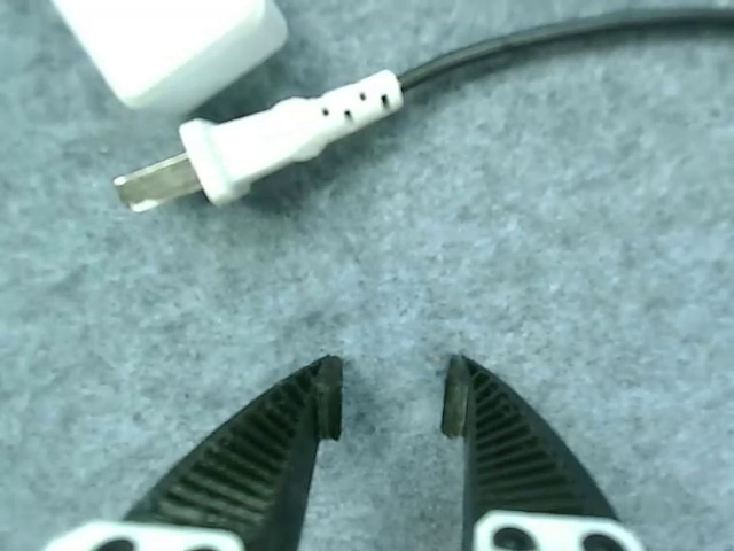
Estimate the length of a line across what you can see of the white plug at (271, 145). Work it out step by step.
True span ~ 4.9 cm
Endpoints: (117, 185), (385, 116)
Span in pixels = sqrt((385 - 117)**2 + (185 - 116)**2) = 277 px
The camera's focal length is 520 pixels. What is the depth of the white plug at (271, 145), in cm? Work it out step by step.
Distance from the camera = focal length * true span / span in pixels = 520 * 4.9 / 277 = 9.2 cm
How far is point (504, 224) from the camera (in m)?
0.111
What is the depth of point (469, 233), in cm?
11.2
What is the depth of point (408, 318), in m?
0.118
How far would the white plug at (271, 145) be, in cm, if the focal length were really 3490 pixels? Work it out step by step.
Distance from the camera = focal length * true span / span in pixels = 3490 * 4.9 / 277 = 61.7 cm
